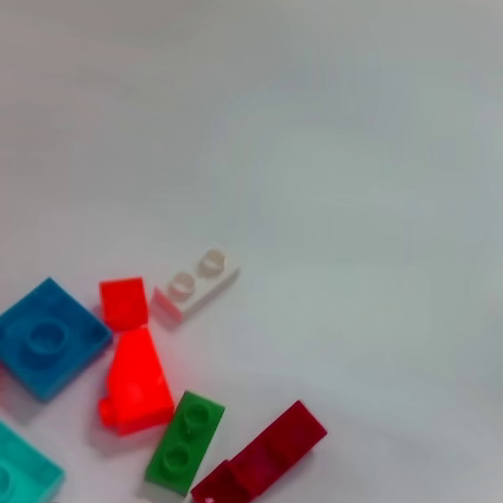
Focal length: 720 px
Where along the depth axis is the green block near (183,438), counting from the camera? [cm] 24 centimeters
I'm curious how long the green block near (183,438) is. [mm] 32 millimeters
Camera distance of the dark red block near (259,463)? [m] 0.24 meters
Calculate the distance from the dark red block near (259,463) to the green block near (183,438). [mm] 27 millimeters
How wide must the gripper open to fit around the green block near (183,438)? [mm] 15 millimeters
